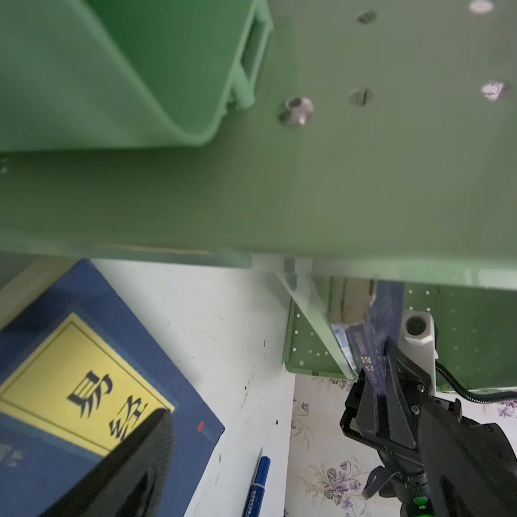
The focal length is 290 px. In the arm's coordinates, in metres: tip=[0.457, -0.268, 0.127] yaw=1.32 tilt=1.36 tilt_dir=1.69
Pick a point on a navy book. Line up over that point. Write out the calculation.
Navy book: pixel (56, 388)
Going straight down, the gripper lands at: (88, 392)
Offset right in the image ~ -0.011 m
Offset up in the image ~ 0.007 m
Image right, in the arm's axes = (cos(yaw), sin(yaw)) = (cos(1.32), sin(1.32)) = (0.248, 0.969)
Image up, in the arm's axes = (-sin(yaw), cos(yaw)) = (-0.969, 0.248)
Move = offset right * image right + offset up * image up = -0.011 * (0.248, 0.969) + 0.007 * (-0.969, 0.248) = (-0.010, -0.009) m
Target = tip + move = (0.457, -0.268) + (-0.010, -0.009) = (0.447, -0.277) m
Length of the move = sqrt((-0.010)**2 + (-0.009)**2) = 0.013 m
Lined up to begin with (within 0.02 m)? 0.013 < 0.02, so yes
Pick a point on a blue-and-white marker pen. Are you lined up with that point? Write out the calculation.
Blue-and-white marker pen: pixel (257, 489)
Going straight down, the gripper lands at: (88, 392)
Offset right in the image ~ 0.253 m
Offset up in the image ~ -0.276 m
Image right, in the arm's axes = (cos(yaw), sin(yaw)) = (cos(1.32), sin(1.32)) = (0.248, 0.969)
Image up, in the arm's axes = (-sin(yaw), cos(yaw)) = (-0.969, 0.248)
Move = offset right * image right + offset up * image up = 0.253 * (0.248, 0.969) + (-0.276) * (-0.969, 0.248) = (0.330, 0.177) m
Target = tip + move = (0.457, -0.268) + (0.330, 0.177) = (0.787, -0.091) m
Length of the move = sqrt(0.330**2 + 0.177**2) = 0.374 m
Lined up (within 0.02 m)? 0.374 >= 0.02, so no
